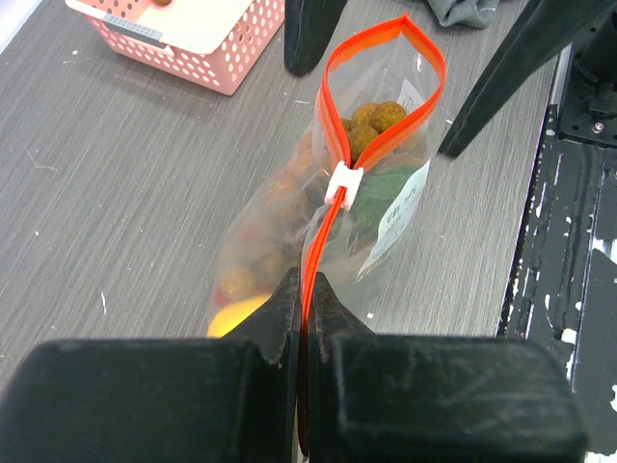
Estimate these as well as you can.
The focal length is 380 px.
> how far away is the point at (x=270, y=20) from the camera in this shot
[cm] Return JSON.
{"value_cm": 45.9}
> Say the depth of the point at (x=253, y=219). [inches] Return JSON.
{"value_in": 15.8}
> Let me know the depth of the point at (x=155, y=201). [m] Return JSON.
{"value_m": 0.421}
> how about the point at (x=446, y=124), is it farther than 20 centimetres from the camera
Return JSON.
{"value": true}
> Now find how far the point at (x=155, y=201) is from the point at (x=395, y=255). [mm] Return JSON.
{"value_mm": 268}
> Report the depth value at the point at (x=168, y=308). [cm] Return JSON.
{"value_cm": 37.9}
